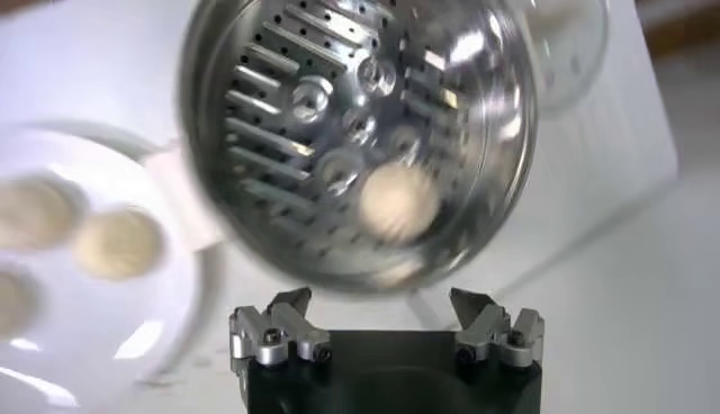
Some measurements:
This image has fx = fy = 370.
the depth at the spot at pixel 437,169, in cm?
From the viewpoint of this photo, the spot at pixel 437,169 is 37.3 cm away.

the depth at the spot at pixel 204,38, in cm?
From the viewpoint of this photo, the spot at pixel 204,38 is 27.4 cm away.

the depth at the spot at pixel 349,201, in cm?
From the viewpoint of this photo, the spot at pixel 349,201 is 36.4 cm away.

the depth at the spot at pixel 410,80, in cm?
From the viewpoint of this photo, the spot at pixel 410,80 is 37.0 cm away.

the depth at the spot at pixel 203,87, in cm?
From the viewpoint of this photo, the spot at pixel 203,87 is 28.9 cm away.

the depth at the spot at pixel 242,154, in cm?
From the viewpoint of this photo, the spot at pixel 242,154 is 33.7 cm away.

